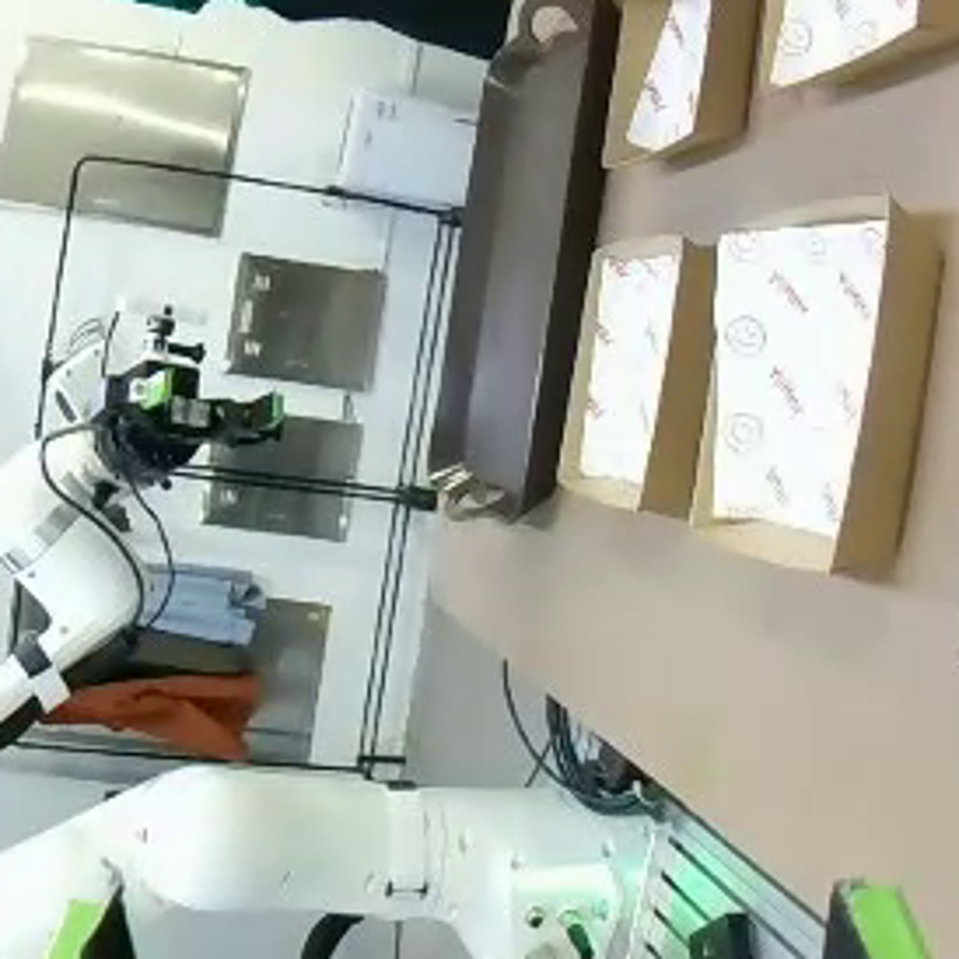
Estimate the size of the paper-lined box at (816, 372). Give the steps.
Real size ≈ 15.1 cm
Opposite edges: (797, 566), (834, 203)
Size in the image = √((834 − 797)² + (566 − 203)²) = 365 px
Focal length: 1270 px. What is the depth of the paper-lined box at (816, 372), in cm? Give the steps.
Distance from the camera = focal length × real size / size in the image = 1270 × 15.1 / 365 = 52.5 cm
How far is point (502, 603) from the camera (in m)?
0.942
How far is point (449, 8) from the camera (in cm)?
282.3
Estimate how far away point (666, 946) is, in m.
0.898
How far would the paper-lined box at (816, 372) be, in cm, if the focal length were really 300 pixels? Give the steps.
Distance from the camera = focal length × real size / size in the image = 300 × 15.1 / 365 = 12.4 cm
